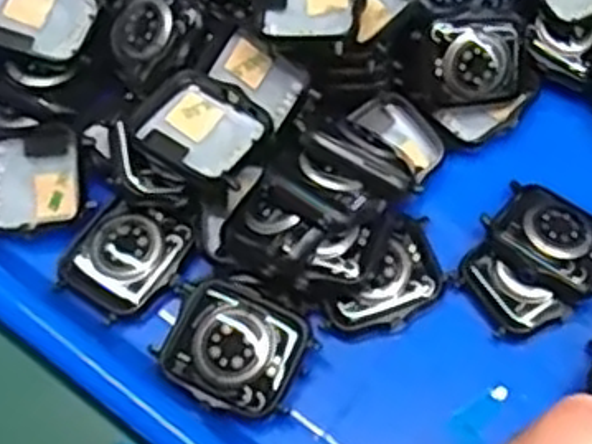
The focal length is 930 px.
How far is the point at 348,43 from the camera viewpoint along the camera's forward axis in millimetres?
319

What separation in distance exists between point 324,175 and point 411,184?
30 mm

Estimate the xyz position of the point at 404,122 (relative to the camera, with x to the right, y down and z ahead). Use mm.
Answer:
(41, -38, 350)

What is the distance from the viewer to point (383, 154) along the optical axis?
12.66 inches

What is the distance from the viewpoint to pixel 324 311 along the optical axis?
0.323 meters

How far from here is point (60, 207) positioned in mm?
350

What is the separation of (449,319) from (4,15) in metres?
0.202

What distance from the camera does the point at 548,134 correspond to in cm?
35.2

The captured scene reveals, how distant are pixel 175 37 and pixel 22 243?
91 millimetres

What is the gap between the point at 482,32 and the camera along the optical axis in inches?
13.11

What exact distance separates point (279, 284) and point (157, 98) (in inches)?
3.13

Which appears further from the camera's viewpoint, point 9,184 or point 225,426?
point 9,184

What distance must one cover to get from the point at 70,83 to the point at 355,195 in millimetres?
125

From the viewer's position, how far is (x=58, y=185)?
0.350m

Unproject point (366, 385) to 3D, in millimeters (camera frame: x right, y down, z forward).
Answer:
(24, 55, 320)

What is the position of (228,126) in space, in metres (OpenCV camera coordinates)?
(-0.024, -0.035, 0.338)

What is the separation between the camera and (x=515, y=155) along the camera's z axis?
34.8 centimetres

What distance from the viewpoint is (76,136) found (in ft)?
1.114
